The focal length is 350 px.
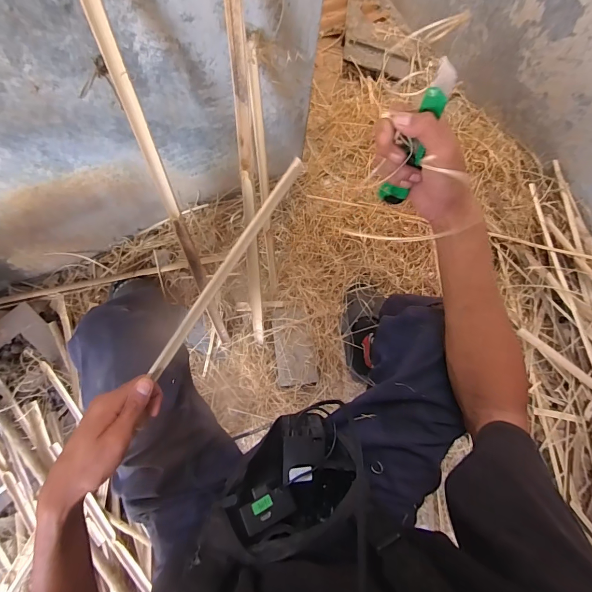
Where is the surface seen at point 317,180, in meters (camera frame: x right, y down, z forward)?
(0.067, -0.381, 1.144)

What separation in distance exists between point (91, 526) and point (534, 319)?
124.2 cm

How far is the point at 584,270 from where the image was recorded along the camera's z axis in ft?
3.38

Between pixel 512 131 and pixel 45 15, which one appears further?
pixel 512 131

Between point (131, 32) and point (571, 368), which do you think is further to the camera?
point (571, 368)

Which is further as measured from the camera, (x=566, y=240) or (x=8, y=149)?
(x=566, y=240)

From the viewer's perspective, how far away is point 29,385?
89.1 centimetres

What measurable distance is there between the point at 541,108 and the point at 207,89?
980 mm

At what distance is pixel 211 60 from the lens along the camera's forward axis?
25.89 inches

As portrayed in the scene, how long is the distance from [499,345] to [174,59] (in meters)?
0.70

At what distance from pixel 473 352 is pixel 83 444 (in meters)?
0.44

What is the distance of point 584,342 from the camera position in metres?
0.99

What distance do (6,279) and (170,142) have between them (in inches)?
25.31

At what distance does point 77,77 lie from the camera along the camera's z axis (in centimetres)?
57.2

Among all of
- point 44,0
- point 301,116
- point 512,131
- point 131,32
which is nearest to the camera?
point 44,0

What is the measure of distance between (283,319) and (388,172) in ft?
2.06

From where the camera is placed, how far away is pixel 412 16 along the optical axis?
134.3cm

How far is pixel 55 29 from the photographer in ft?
1.63

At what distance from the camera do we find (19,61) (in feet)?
1.68

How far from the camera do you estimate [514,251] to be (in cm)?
105.3

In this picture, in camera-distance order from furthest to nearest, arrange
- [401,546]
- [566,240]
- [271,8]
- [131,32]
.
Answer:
[566,240] > [271,8] > [131,32] > [401,546]

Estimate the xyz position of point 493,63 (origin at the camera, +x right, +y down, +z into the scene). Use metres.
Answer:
(0.643, -0.765, 1.163)

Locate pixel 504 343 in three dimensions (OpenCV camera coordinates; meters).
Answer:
(0.237, 0.053, 0.415)
